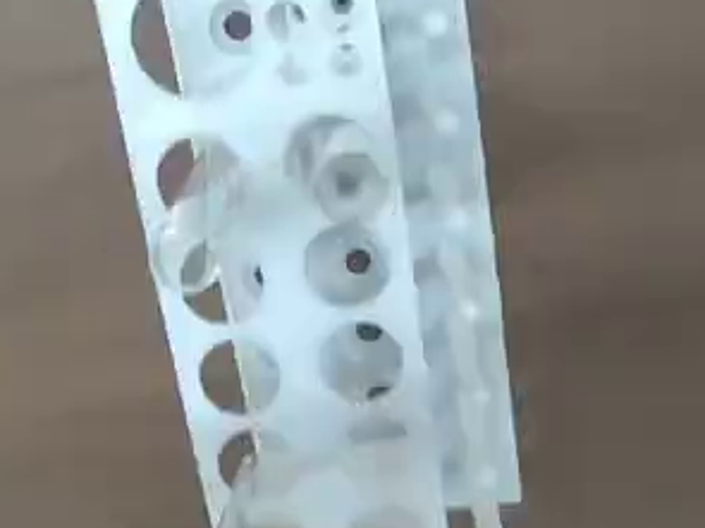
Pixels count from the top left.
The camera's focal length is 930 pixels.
Q1. The white test-tube rack at column 309, row 244 is how far from the spot at pixel column 118, row 404, in cm? Leave out the unit.
A1. 15.9

Q2. Estimate the distance between the camera and the white test-tube rack at column 309, row 244. [cm] Leave out the unit.
A2. 24.5

Q3. What distance separates the spot at pixel column 118, row 404 from the camera, in cm? Leave out the unit.
A3. 36.6

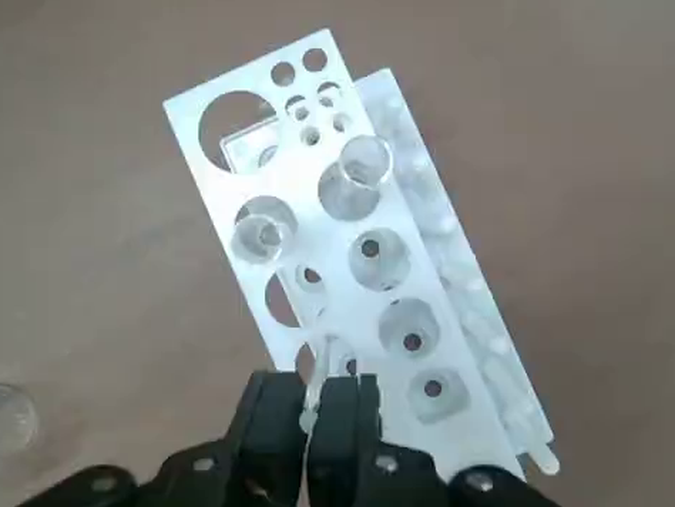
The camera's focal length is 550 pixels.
Q4. The spot at pixel column 135, row 470 is how far from the spot at pixel column 501, row 298, in cm? Leave out the unit.
A4. 22.5

Q5. Estimate the distance between the camera and the spot at pixel column 370, row 285. [cm] Leave out the unit.
A5. 20.6

Q6. What distance separates the white test-tube rack at column 360, row 257 from the camera, in cm? Leave out the unit.
A6. 20.6

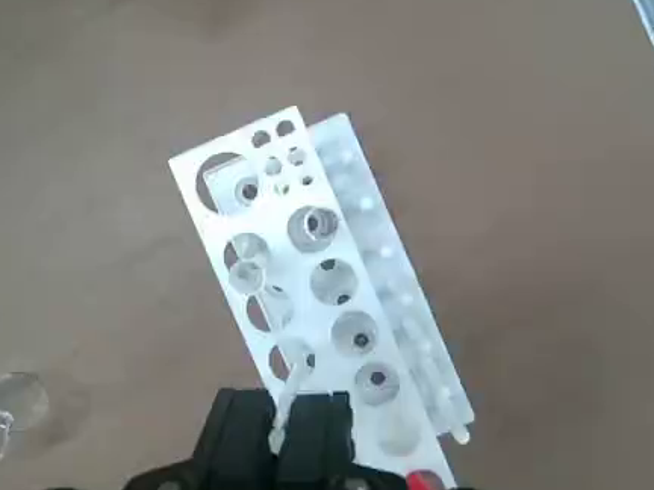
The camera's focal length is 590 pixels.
Q7. The spot at pixel column 6, row 151 is how far from the spot at pixel column 193, row 165, in cm? Leave out the unit.
A7. 17.5

Q8. Estimate the distance between the camera and the spot at pixel column 193, row 165. [cm] Leave out the unit.
A8. 28.5

Q9. What distance separates the spot at pixel column 477, row 286 from the camera, in cm? Leave out the unit.
A9. 39.0

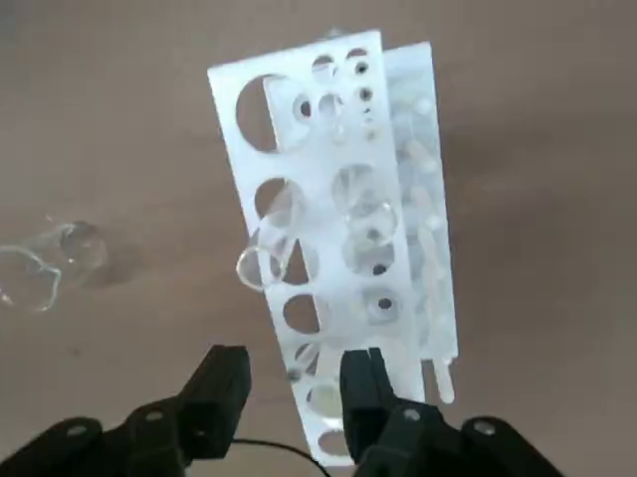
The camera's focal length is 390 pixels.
Q10. The slim pale stick at column 444, row 381 is how far from the spot at pixel column 223, row 112, in cm? Leave out the unit.
A10. 19.9

Q11. Estimate the distance between the camera and the spot at pixel column 492, row 349. [cm] Leave out the unit.
A11. 29.4

Q12. What distance separates the slim pale stick at column 444, row 381 from the camera, in cm? Leave out the unit.
A12. 23.9

